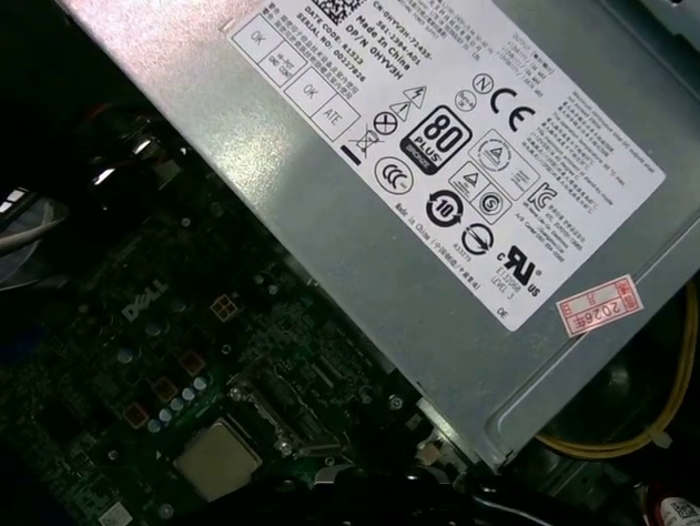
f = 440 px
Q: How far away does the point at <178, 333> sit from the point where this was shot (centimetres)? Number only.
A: 21.9
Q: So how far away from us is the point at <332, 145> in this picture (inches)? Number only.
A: 3.2
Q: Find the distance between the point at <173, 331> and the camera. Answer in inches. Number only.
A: 8.6
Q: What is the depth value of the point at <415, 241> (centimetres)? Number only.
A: 8.1
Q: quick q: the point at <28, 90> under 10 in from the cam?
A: Yes.
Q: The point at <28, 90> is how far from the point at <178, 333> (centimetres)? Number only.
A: 12.3
